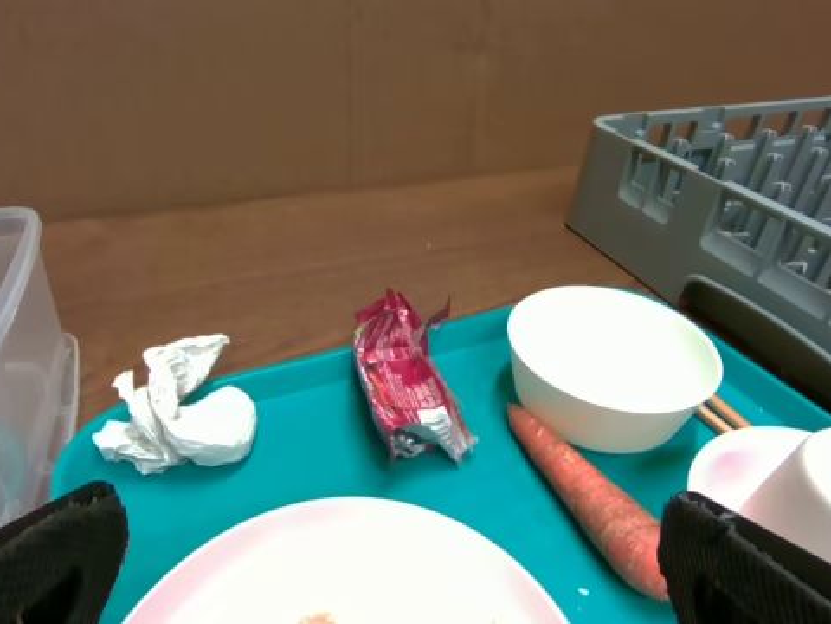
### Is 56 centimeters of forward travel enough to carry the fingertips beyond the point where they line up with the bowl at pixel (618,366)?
Yes.

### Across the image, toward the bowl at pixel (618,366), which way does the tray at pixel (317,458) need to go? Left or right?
right

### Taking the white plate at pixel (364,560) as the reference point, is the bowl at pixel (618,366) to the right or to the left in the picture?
right

